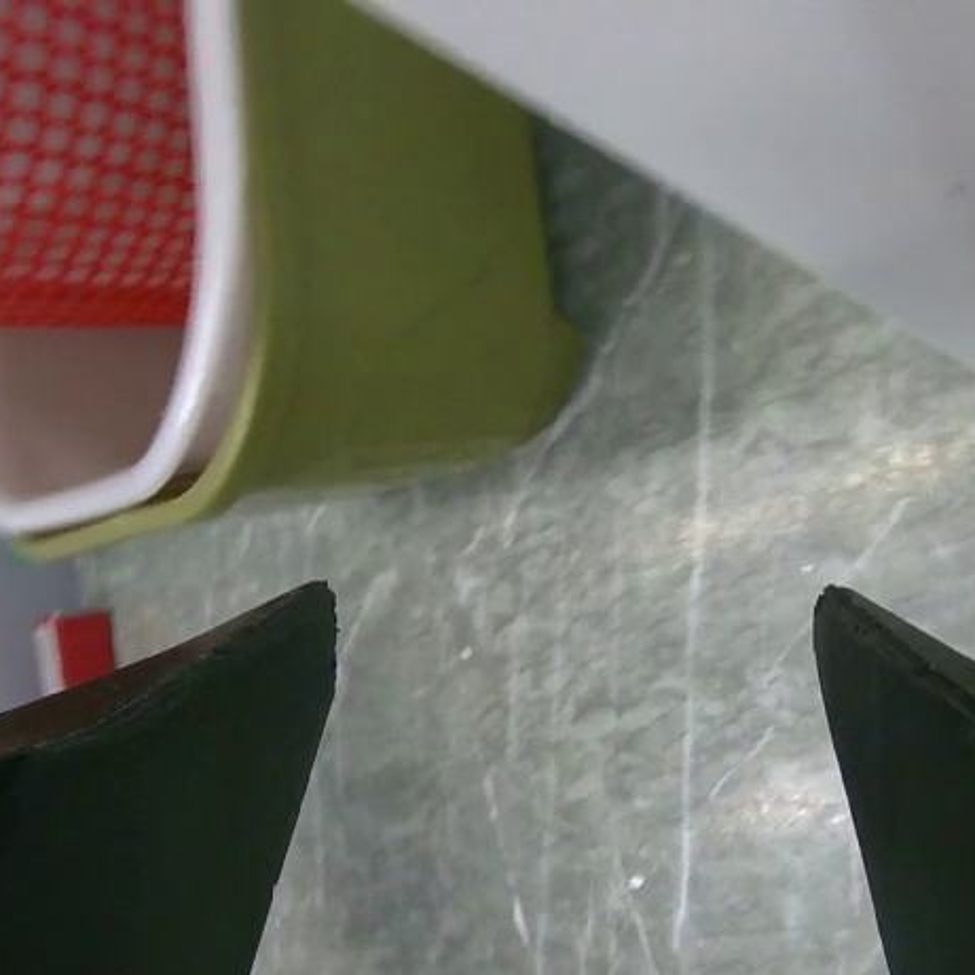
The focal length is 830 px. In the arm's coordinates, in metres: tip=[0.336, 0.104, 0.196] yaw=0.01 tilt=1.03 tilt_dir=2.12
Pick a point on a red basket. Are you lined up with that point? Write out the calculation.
Red basket: pixel (49, 104)
Going straight down, the gripper lands at: (934, 537)
Error right in the image: about -0.215 m
Error up in the image: about 0.141 m
Image right, in the arm's axes = (cos(yaw), sin(yaw)) = (cos(0.01), sin(0.01)) = (1.000, 0.010)
Image up, in the arm's axes = (-sin(yaw), cos(yaw)) = (-0.010, 1.000)
Move = error right * image right + error up * image up = -0.215 * (1.000, 0.010) + 0.141 * (-0.010, 1.000) = (-0.216, 0.139) m
New position = tip + move = (0.336, 0.104) + (-0.216, 0.139) = (0.120, 0.243) m
Distance to move = sqrt((-0.216)^2 + 0.139^2) = 0.257 m
Lined up (within 0.02 m)? 0.257 >= 0.02, so no
